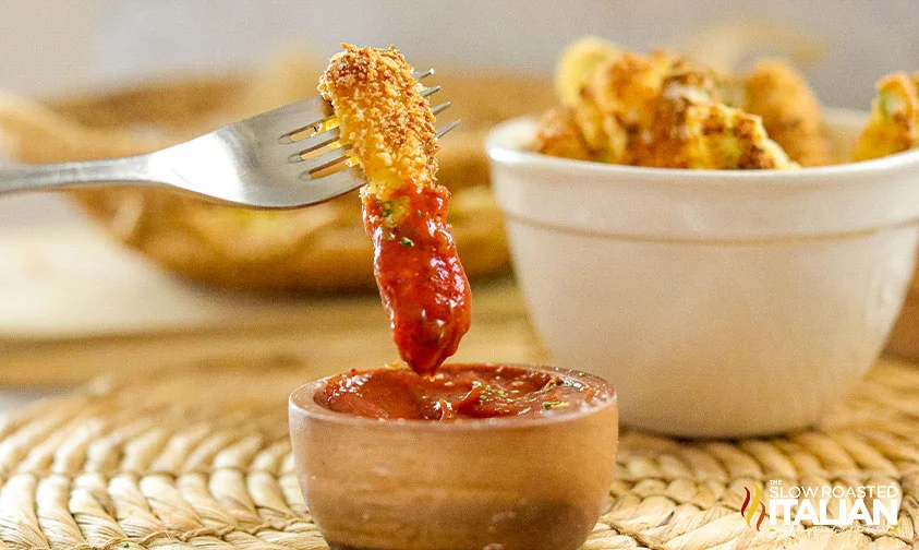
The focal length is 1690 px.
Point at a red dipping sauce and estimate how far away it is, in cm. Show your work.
Position in the image: (455, 393)
Opposite edges: (315, 395), (594, 391)
Size in the image = √((594 - 315)² + (395 - 391)²) = 279 px
Physical size ≈ 6.9 cm
Distance from the camera = focal length × physical size / size in the image = 1690 × 6.9 / 279 = 41.8 cm
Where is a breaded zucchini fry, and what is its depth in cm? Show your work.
Position in the image: (400, 202)
Opposite edges: (364, 48), (436, 369)
Size in the image = √((436 - 364)² + (369 - 48)²) = 329 px
Physical size ≈ 7.9 cm
Distance from the camera = focal length × physical size / size in the image = 1690 × 7.9 / 329 = 40.6 cm
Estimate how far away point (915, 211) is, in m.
0.499
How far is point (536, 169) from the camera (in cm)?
50.4
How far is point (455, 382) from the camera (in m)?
0.423
